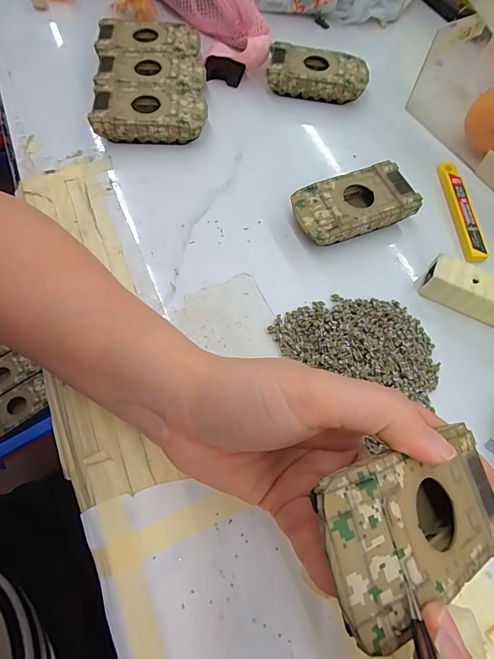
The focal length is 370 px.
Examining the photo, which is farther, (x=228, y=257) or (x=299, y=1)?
(x=299, y=1)

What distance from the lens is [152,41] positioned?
1.179ft

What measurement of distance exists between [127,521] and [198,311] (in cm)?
14.1

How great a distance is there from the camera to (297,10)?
42.4 cm

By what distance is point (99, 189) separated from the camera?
1.027 feet

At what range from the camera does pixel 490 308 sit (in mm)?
262

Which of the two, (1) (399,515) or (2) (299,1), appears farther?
(2) (299,1)

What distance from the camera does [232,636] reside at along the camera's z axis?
0.19m

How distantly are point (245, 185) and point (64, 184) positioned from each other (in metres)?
0.15

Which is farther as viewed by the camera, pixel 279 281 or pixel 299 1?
pixel 299 1

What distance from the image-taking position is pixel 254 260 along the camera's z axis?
0.29 meters

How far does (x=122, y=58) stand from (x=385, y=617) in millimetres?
443

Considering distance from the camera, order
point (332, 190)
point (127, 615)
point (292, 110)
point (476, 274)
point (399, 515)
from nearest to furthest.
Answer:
point (399, 515), point (127, 615), point (476, 274), point (332, 190), point (292, 110)

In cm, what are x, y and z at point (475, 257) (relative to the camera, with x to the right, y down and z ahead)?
(18.1, -5.7, 29.3)

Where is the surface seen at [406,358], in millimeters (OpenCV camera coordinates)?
(112, 20, 259)

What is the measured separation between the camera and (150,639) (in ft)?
0.63

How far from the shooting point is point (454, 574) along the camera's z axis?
130mm

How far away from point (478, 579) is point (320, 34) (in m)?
0.54

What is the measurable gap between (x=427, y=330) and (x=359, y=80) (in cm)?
25.5

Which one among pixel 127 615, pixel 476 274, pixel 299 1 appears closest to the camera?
pixel 127 615

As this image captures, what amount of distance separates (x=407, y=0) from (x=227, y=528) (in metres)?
0.58

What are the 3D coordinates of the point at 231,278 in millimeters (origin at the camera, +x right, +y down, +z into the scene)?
(-12, -39, 284)

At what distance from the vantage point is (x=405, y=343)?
26.4 cm
